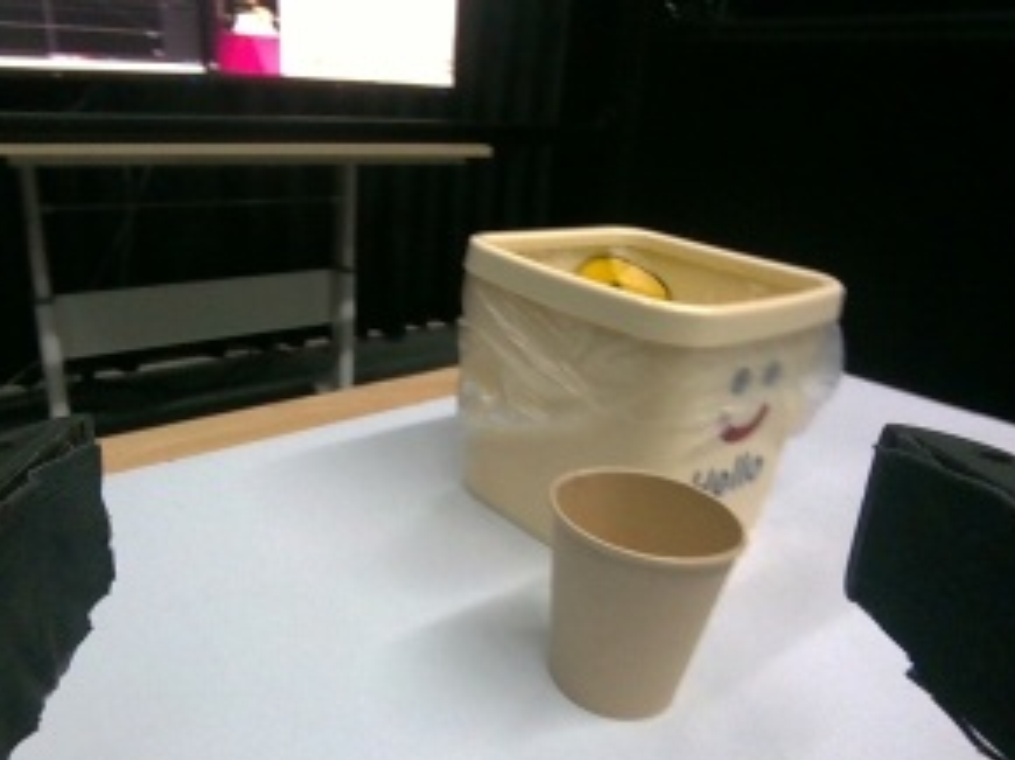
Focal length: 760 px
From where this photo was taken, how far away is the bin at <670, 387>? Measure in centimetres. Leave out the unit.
34.4

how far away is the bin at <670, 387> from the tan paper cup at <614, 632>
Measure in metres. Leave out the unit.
0.119

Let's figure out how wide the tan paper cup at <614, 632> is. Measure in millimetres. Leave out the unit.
60

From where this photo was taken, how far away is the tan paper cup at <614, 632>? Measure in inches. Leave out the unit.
11.2

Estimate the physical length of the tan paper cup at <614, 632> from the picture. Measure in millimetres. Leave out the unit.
98

